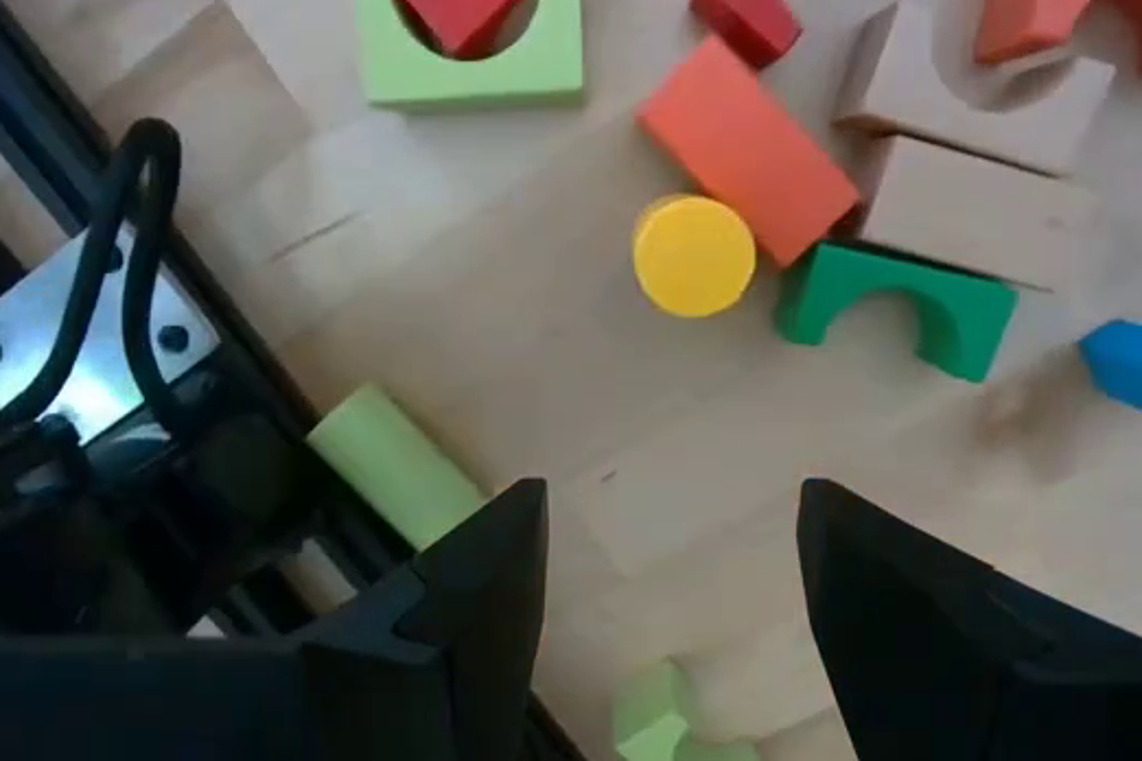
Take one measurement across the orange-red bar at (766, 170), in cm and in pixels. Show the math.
Real size ≈ 6.2 cm
Edge pixels: (669, 73), (827, 231)
Apparent size = √((827 - 669)² + (231 - 73)²) = 223 px
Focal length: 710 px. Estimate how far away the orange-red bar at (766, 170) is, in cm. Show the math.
Distance from the camera = focal length · real size / apparent size = 710 · 6.2 / 223 = 19.7 cm
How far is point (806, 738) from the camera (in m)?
0.291
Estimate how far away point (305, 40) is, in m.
0.217
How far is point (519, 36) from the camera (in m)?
0.196
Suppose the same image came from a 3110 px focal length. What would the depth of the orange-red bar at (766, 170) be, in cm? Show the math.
Distance from the camera = focal length · real size / apparent size = 3110 · 6.2 / 223 = 86.5 cm
